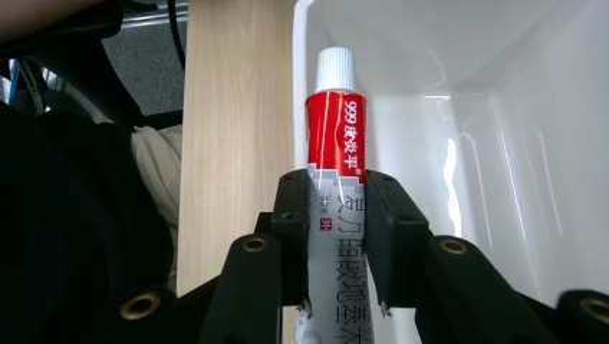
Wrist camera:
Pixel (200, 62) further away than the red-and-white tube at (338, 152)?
Yes.

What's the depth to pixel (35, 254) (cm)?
27.8 cm.

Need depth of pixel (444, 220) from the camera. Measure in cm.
25.7 cm.

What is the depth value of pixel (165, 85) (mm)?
1094 mm.

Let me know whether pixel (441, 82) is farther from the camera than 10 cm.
Yes.

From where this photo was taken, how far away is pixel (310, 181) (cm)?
8.9 cm.

